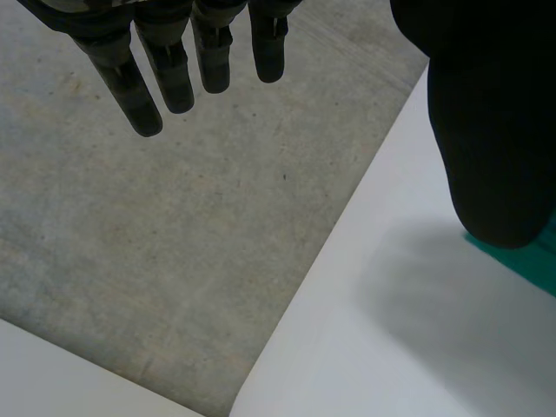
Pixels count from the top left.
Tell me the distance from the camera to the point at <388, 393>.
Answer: around 0.204 metres
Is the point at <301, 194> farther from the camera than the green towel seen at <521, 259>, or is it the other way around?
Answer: the point at <301, 194>
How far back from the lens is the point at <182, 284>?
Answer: around 0.486 metres
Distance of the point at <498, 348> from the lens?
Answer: around 0.154 metres
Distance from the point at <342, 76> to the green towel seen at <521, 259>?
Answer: around 0.394 metres
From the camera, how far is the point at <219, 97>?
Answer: around 0.474 metres
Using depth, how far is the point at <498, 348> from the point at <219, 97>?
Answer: around 0.430 metres
